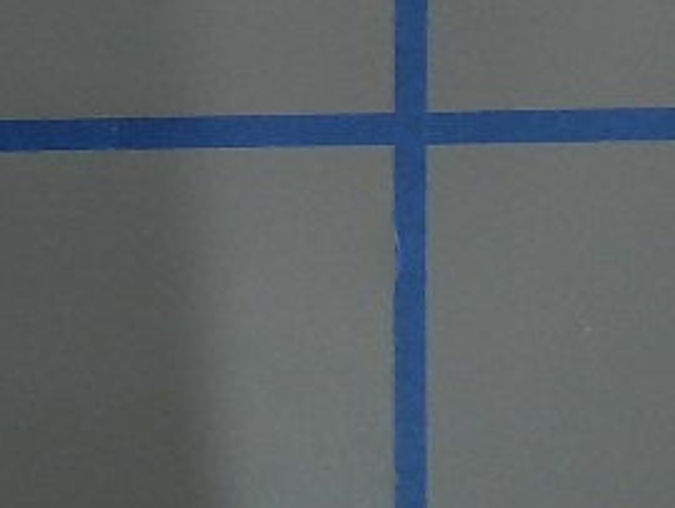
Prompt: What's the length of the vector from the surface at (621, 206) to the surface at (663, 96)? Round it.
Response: 4 cm

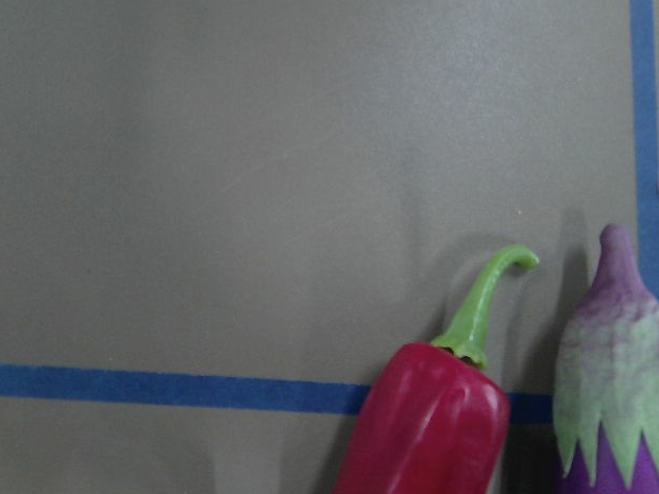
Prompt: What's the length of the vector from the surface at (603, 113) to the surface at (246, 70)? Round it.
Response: 13 cm

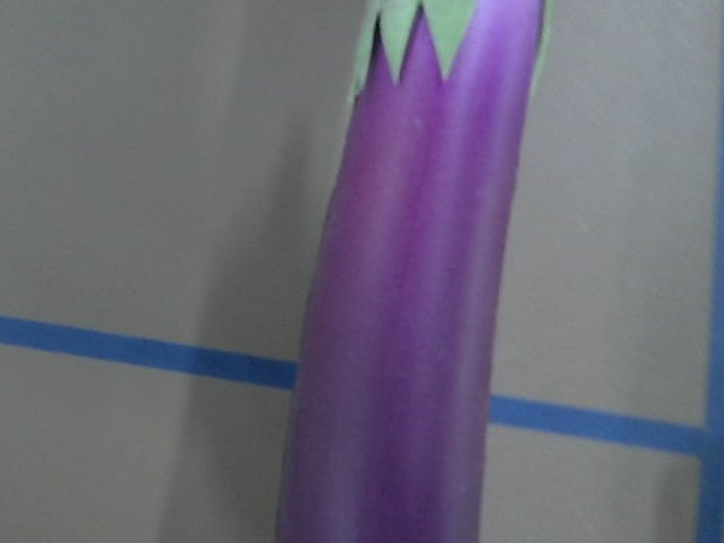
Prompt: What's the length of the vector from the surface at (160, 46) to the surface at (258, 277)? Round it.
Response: 9 cm

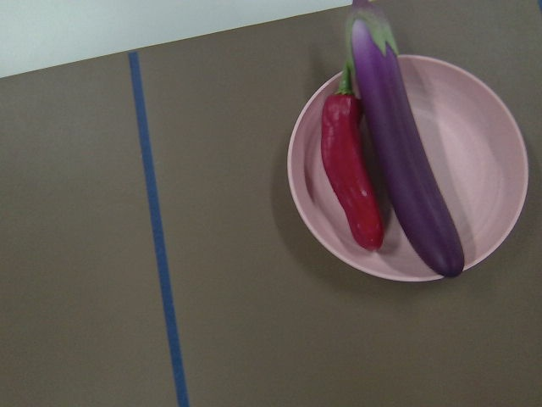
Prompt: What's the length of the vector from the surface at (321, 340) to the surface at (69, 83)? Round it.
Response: 36 cm

